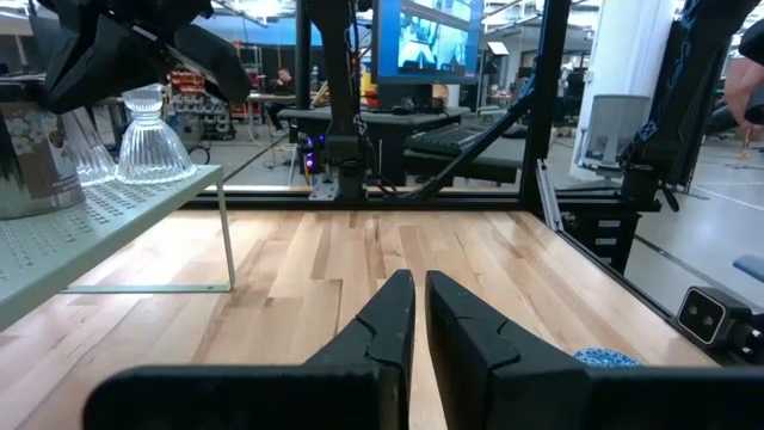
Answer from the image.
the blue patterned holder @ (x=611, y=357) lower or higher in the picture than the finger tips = lower
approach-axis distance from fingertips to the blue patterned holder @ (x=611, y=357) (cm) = 15.5
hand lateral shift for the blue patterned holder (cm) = right 17.1
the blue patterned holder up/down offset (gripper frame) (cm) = down 15.4
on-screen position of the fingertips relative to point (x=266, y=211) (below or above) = below
